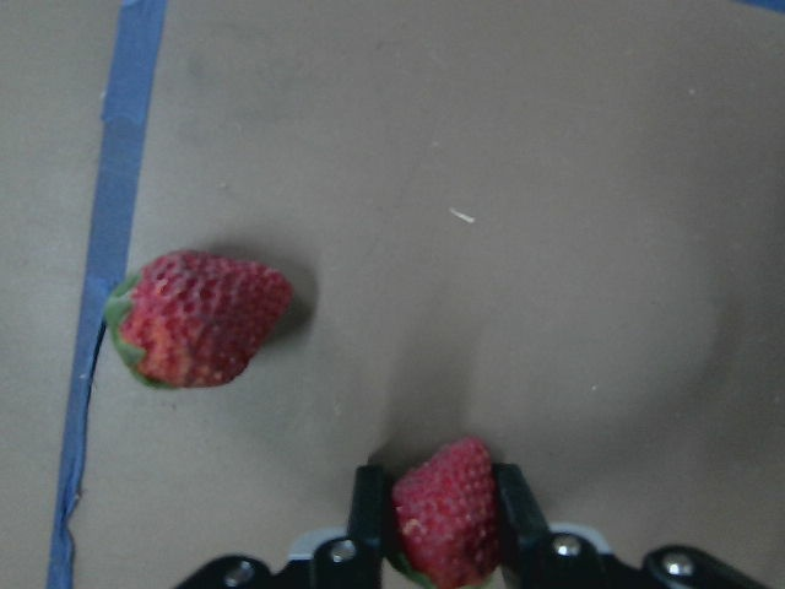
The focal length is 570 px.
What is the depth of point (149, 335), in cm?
11.9
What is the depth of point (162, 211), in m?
0.14
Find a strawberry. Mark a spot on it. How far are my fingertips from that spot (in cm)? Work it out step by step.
Where the fingertips would meet: at (437, 501), depth ~ 16.0 cm
Strawberry: at (189, 319), depth ~ 11.9 cm
Ahead = object depth - fingertip depth = 11.9 - 16.0 = -4.1 cm
Right of the fingertips ~ -5.5 cm
Down from the fingertips ~ -5.3 cm
Distance = sqrt(ahead**2 + right**2 + down**2) = sqrt((-4.1)**2 + (-5.5)**2 + (-5.3)**2) = 8.7 cm
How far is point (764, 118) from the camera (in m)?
0.14
